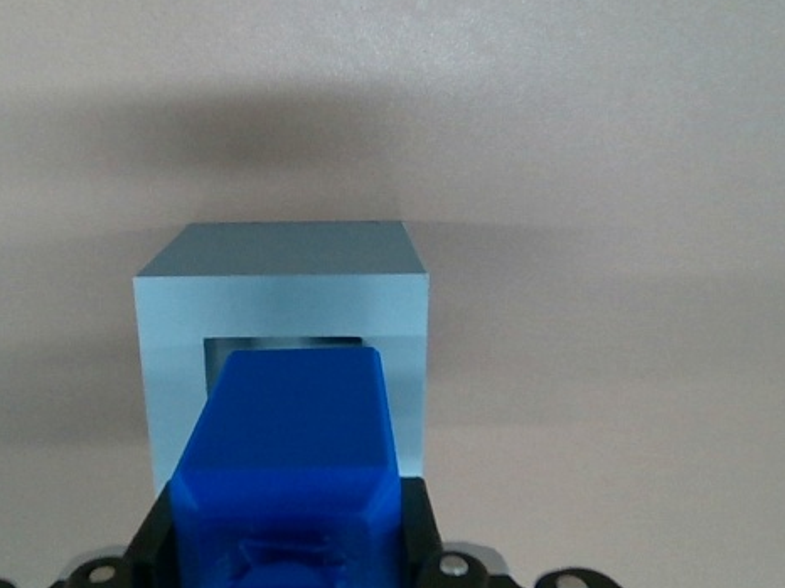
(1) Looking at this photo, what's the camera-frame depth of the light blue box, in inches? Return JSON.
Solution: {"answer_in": 7.8}
